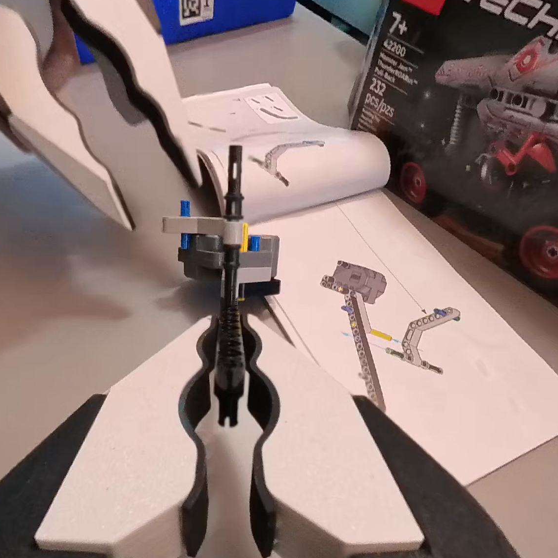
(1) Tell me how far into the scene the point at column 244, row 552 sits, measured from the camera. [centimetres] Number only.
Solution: 14.8
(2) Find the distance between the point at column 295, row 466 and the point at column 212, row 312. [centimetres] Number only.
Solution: 16.8
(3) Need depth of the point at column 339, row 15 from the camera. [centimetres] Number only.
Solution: 55.6
